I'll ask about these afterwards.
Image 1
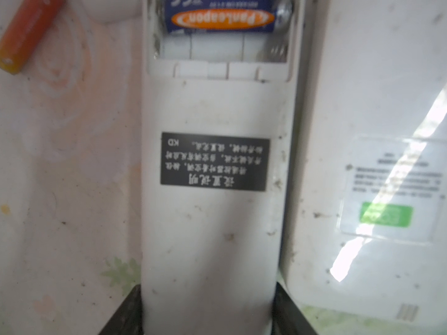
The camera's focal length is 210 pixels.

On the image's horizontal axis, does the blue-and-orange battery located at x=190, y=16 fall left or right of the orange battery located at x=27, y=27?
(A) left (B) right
B
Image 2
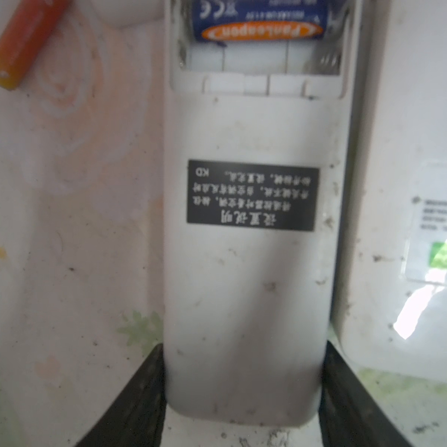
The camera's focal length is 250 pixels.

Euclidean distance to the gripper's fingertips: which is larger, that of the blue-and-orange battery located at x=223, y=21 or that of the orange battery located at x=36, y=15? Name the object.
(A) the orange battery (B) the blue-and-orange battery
A
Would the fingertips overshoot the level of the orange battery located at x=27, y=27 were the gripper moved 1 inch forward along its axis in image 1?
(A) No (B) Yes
A
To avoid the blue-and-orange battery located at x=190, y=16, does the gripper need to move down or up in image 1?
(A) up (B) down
B
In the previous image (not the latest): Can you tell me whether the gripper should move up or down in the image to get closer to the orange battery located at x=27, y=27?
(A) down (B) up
B
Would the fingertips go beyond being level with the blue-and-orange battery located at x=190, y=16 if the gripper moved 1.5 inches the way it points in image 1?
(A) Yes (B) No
A
